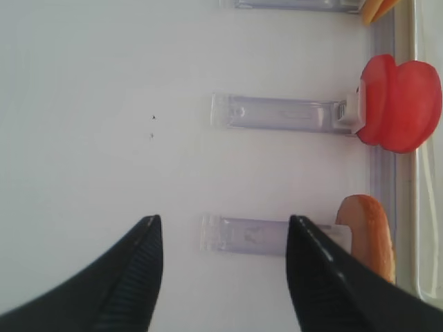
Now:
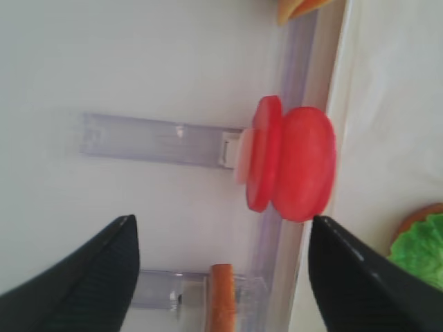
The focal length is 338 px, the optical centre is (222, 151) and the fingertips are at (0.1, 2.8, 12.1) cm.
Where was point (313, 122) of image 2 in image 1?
[421, 70]
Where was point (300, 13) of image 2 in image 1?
[379, 15]
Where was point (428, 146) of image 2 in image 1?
out of view
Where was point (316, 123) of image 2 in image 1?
[424, 71]
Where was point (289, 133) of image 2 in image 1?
[403, 80]
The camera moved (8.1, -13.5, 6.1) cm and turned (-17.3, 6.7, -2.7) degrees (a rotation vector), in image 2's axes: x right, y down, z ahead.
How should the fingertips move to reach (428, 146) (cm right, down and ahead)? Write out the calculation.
In image 1: out of view, so can't triangulate
Estimated depth ≈ 28.9 cm
Right of the camera ≈ 17.4 cm
Down from the camera ≈ -0.3 cm
From the fingertips = (right, down, depth) − fingertips = (17.4, -0.3, 28.9) − (0.1, 2.8, 12.1) = (17.3, -3.1, 16.8) cm
Is that point where the fingertips would close? no
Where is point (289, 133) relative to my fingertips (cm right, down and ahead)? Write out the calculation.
In image 1: (403, 80)
Lens distortion: small
Corrected for the turn = (403, 80) rotated by (17.3, -6.7, 2.7) degrees = (377, -21)
Shift in y = -21 − 133 = -154 px
Pixels from centre = -21 − 151 = -172 px
Depth = (focal length × move down − pixels from centre × move ahead) ÷ shift = (338 × (-13.5) − (-172) × 6.1) ÷ (-154) = (-4563 − (-1049.2)) ÷ (-154) = -3513.8 ÷ (-154) = 22.8 cm
Right of the camera = (x − centre x) × depth ÷ focal length = (289 − 222) × 22.8 ÷ 338 = 4.5 cm
Down from the camera = (y − centre y) × depth ÷ focal length = (133 − 151) × 22.8 ÷ 338 = -1.2 cm
From the fingertips = (right, down, depth) − fingertips = (4.5, -1.2, 22.8) − (0.1, 2.8, 12.1) = (4.4, -4.0, 10.7) cm
Is that point where the fingertips would close? no
